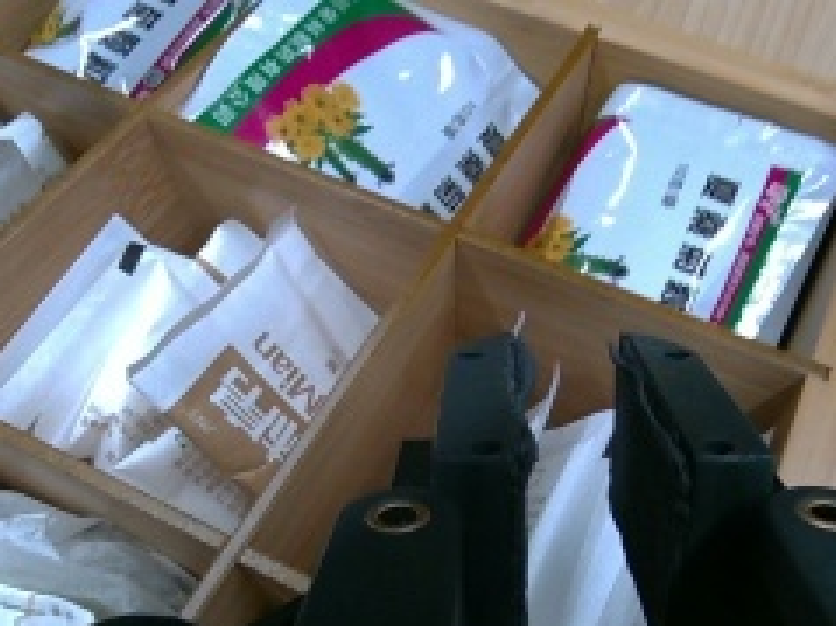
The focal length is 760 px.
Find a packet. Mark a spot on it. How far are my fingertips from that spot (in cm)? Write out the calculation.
Where the fingertips would meet: pixel (582, 433), depth ≈ 11.2 cm
Packet: pixel (687, 211), depth ≈ 16.5 cm
Forward = object depth - fingertip depth = 16.5 - 11.2 = 5.3 cm
Right of the fingertips ≈ 2.8 cm
Down from the fingertips ≈ -4.7 cm
Total distance = sqrt(forward^2 + right^2 + down^2) = sqrt(5.3^2 + 2.8^2 + (-4.7)^2) = 7.6 cm
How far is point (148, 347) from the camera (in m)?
0.141
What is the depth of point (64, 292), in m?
0.146
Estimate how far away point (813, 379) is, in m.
0.129
